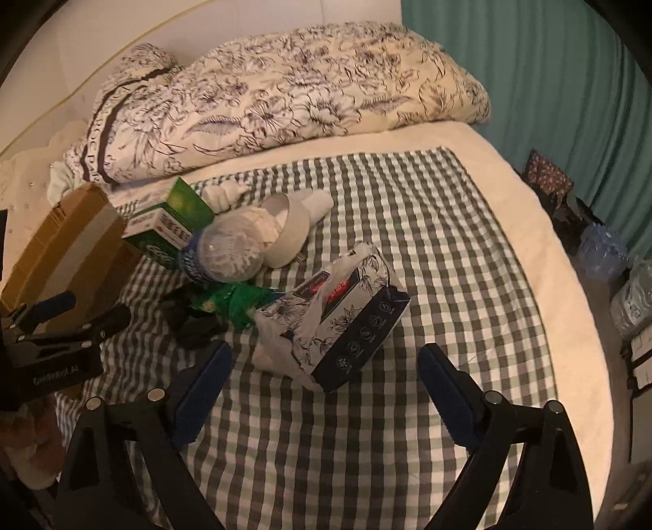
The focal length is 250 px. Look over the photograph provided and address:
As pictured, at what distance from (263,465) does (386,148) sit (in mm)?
482

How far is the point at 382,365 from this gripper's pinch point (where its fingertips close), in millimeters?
90

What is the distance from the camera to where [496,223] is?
0.828ft

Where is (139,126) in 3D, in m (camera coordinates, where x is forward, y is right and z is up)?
(0.389, -0.434, 0.343)

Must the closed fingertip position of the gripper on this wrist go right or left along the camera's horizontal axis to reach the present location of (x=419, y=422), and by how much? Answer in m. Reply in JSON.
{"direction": "right", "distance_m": 0.072}

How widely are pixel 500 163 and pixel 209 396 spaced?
51.6 cm

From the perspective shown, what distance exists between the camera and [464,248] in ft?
0.807

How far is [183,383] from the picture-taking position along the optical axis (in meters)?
0.071

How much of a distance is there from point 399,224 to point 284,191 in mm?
182

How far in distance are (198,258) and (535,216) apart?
1.418 feet

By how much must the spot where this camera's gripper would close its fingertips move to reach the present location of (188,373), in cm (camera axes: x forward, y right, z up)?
(-5.3, -5.1, 0.0)

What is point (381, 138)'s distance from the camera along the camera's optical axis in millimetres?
439

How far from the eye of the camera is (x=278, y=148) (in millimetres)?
466

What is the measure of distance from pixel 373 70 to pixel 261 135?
28.4cm

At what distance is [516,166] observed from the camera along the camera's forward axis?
121.4 centimetres

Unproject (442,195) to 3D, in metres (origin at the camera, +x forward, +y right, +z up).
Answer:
(0.304, 0.159, 0.107)

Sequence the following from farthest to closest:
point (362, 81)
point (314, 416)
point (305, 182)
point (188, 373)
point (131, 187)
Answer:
1. point (131, 187)
2. point (362, 81)
3. point (305, 182)
4. point (314, 416)
5. point (188, 373)

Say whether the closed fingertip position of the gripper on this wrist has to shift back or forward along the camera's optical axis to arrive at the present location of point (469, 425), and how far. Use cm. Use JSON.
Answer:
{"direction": "back", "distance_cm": 7.0}

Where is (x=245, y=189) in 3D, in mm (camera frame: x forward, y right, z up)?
(366, -125, 133)

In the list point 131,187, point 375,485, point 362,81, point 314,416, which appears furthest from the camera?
point 131,187

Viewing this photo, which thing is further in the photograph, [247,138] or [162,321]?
[247,138]

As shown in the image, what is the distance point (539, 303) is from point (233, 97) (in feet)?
2.010

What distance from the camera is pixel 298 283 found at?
264 mm

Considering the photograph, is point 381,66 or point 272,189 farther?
point 381,66

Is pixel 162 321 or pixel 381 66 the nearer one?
pixel 162 321

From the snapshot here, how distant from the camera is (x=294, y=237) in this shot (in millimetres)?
253

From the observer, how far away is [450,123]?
1.548 feet
